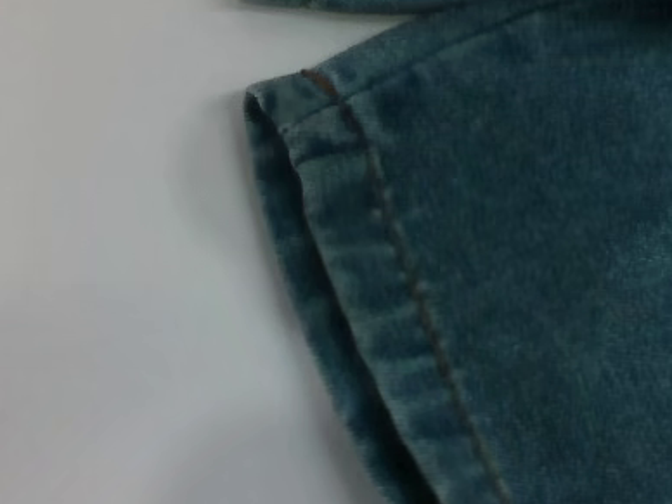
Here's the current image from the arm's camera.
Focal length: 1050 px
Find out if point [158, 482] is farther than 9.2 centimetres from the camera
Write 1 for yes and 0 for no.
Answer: 1
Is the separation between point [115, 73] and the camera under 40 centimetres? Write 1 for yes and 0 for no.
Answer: 1
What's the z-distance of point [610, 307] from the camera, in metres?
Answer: 0.212 metres
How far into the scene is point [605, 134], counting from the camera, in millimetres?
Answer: 223 millimetres
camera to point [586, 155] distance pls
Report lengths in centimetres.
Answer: 22.1 centimetres
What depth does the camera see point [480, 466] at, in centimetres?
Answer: 20.8 centimetres
